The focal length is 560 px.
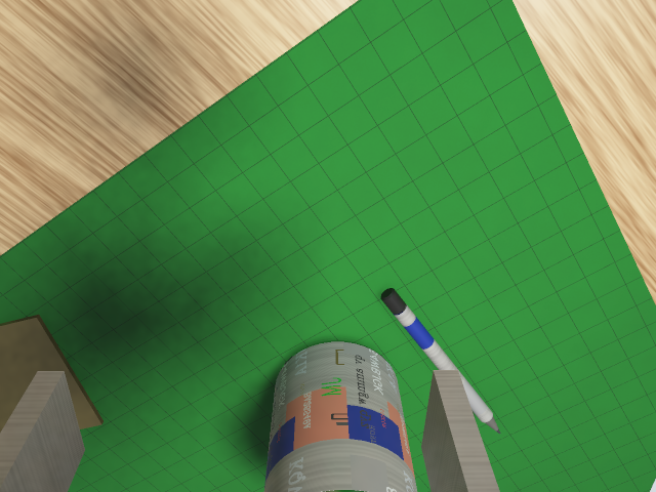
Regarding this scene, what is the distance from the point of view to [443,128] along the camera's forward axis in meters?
0.270

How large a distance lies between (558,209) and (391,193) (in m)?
0.087

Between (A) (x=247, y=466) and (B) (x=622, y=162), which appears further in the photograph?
(A) (x=247, y=466)

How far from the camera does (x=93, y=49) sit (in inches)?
9.96

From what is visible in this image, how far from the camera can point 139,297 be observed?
0.312 meters

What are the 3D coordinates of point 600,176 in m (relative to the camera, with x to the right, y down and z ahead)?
(0.138, -0.035, 0.284)

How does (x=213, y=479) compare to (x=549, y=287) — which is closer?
(x=549, y=287)

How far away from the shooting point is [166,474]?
0.376 metres

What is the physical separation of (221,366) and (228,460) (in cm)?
7.9

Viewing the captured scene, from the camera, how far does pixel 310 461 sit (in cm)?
24.9

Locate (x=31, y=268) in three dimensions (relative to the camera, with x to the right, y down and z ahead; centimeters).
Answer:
(-16.0, 1.2, 30.2)

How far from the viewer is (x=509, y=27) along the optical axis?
249mm

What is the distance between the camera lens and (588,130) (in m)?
0.273

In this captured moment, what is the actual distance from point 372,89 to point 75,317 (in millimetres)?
206

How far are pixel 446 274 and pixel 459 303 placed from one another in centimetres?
2.2

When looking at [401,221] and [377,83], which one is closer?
[377,83]

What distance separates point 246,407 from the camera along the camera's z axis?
350 millimetres
